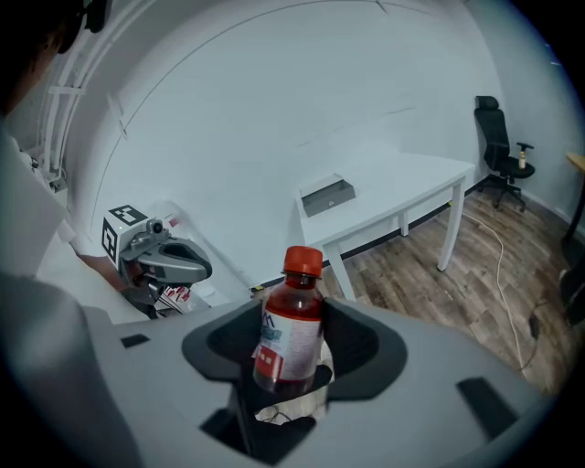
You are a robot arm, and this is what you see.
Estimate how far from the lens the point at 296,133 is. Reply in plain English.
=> Along the camera's viewing axis, the point at 296,133 is 761 mm out.
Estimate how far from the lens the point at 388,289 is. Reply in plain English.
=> From the lens, the point at 388,289 is about 836 mm away.
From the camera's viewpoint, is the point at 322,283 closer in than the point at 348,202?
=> nope
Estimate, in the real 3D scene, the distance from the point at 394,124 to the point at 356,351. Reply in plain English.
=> The distance of the point at 394,124 from the point at 356,351 is about 1259 mm.
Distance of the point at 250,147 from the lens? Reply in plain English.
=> Seen from the camera, the point at 250,147 lies at a depth of 792 mm.
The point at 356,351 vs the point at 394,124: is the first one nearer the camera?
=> yep
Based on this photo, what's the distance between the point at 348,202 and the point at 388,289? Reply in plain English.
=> The point at 388,289 lies at a distance from the point at 348,202 of about 752 mm.
